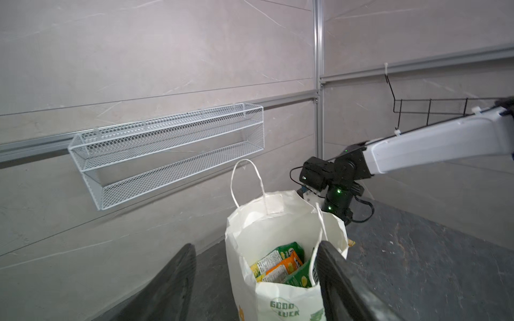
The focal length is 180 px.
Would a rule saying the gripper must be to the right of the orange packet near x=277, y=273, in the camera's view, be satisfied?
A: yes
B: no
B
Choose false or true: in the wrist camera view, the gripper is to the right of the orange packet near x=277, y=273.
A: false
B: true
A
